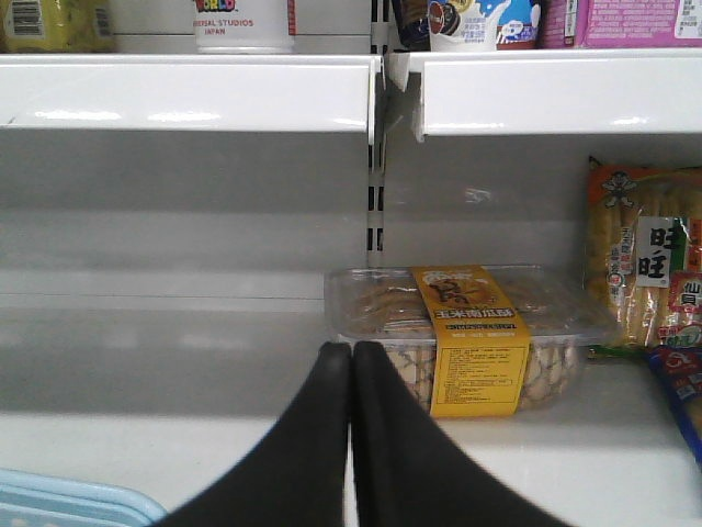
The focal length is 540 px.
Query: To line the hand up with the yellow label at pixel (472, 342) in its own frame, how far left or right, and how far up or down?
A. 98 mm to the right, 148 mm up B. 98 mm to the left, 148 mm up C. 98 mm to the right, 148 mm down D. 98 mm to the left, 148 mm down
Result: C
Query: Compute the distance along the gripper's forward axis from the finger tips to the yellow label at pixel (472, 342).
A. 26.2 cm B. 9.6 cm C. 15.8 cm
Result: A
